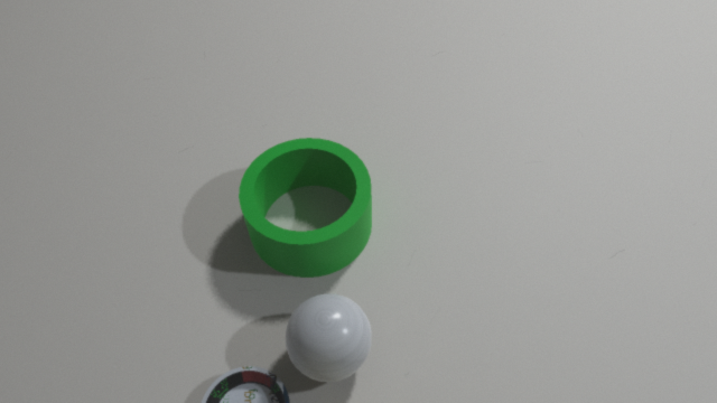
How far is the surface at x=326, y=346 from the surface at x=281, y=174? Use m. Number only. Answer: 0.163
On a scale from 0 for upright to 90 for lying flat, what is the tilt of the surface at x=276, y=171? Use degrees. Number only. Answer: 0
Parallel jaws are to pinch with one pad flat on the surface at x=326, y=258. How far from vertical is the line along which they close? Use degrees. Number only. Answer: 90
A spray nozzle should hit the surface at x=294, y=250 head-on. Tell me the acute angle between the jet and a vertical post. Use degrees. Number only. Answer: 90
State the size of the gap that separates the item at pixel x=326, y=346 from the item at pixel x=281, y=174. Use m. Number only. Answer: 0.033
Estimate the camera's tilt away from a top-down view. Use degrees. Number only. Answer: 36
